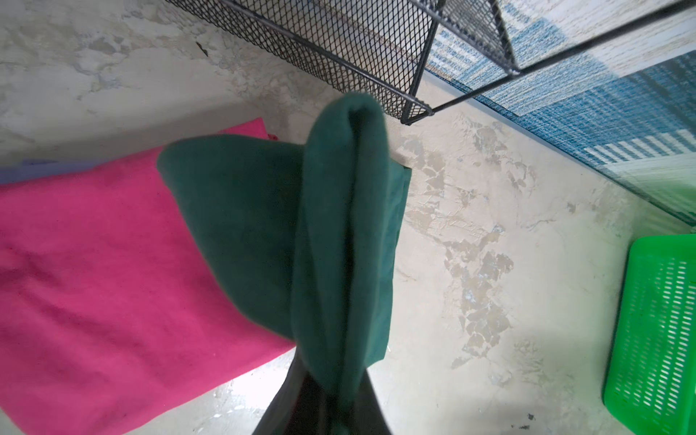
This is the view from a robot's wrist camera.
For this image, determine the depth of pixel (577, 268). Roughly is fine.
42 cm from the camera.

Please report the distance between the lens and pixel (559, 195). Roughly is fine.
It's about 40 cm away.

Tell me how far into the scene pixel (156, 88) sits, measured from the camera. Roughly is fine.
24 cm, roughly.

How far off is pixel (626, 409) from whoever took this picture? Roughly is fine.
It's 41 cm away.

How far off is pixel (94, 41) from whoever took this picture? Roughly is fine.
That's 22 cm.

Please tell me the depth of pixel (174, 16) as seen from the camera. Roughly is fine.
Close to 24 cm.

